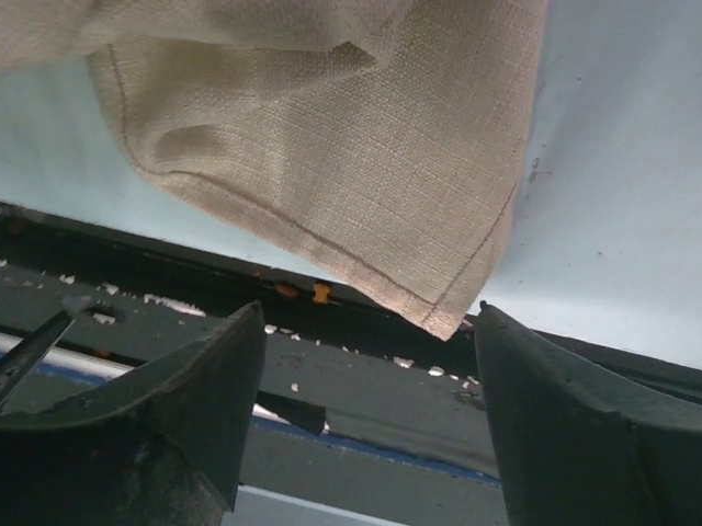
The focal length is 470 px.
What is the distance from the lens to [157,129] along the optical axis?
0.139m

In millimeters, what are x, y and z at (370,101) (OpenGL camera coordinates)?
(5, 44, -128)

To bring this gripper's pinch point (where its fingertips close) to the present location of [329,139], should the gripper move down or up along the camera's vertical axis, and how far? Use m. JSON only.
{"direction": "up", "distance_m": 0.052}

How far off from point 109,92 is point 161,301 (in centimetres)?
8.1

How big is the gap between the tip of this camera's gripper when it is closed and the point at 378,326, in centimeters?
3.2

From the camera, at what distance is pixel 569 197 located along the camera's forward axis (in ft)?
0.436

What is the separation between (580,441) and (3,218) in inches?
8.13

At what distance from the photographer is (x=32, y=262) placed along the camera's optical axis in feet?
0.617

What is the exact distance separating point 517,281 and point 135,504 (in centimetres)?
12.3

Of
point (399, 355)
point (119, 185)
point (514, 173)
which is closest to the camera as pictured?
point (514, 173)

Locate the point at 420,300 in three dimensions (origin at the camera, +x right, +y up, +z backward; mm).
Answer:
(24, -13, -162)

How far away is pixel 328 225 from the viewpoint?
15.3cm

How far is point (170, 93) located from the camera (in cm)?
13.3

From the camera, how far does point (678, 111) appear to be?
11.4 cm

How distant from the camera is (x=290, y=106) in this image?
0.439 feet

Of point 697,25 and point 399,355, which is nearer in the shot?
point 697,25

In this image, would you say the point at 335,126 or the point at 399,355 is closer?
the point at 335,126

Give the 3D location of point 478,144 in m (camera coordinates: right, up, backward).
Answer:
(0.035, 0.033, -0.129)

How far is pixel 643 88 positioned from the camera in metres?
0.113

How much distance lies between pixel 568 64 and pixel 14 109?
0.162m

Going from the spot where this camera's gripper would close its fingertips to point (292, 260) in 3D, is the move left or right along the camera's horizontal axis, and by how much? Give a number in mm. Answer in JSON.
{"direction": "left", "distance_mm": 26}

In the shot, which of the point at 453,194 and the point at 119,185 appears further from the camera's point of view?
the point at 119,185

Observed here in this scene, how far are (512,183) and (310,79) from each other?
63 millimetres

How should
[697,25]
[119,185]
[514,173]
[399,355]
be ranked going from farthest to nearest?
[399,355], [119,185], [514,173], [697,25]

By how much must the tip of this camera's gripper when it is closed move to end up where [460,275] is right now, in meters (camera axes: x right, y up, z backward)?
(0.030, 0.013, -0.005)

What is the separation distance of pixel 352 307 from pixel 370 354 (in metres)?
0.020

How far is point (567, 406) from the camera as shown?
0.077m
